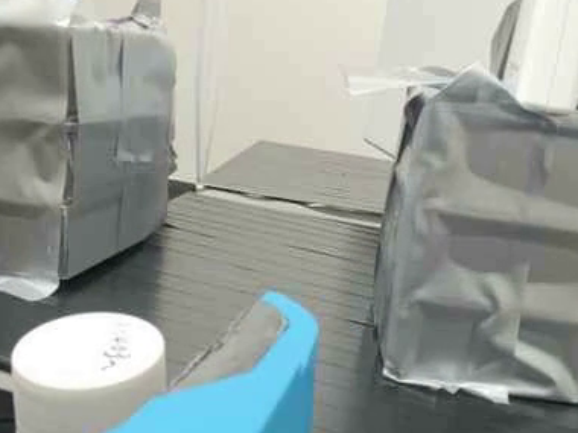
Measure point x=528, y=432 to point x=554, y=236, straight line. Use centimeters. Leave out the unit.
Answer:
7.2
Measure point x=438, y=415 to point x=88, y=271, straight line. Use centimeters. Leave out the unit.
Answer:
18.5
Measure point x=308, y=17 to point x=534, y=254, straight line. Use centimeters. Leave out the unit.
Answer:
91.9
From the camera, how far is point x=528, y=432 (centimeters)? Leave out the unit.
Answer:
23.5
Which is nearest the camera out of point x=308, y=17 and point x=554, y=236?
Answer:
point x=554, y=236
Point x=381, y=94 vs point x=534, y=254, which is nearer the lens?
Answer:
point x=534, y=254
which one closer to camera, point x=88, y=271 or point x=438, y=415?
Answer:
point x=438, y=415
